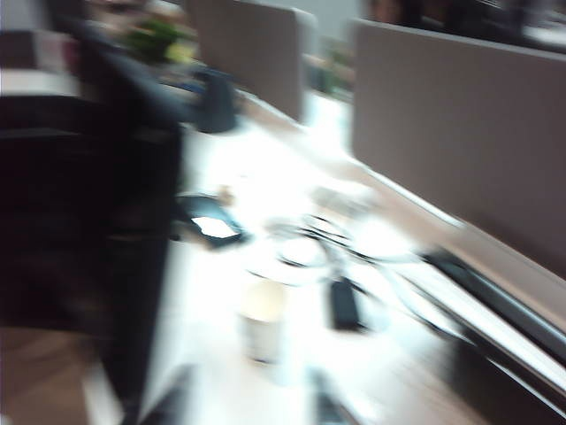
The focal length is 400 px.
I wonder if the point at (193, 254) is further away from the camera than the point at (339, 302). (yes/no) Yes.
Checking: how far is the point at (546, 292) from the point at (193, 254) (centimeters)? 58.3 cm.
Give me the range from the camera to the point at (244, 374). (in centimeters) 51.0 cm.
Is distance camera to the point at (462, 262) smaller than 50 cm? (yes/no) No.
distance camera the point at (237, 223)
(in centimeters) 77.5 cm.
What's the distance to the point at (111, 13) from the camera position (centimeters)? 249.9 cm.
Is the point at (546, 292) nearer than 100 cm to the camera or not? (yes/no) Yes.
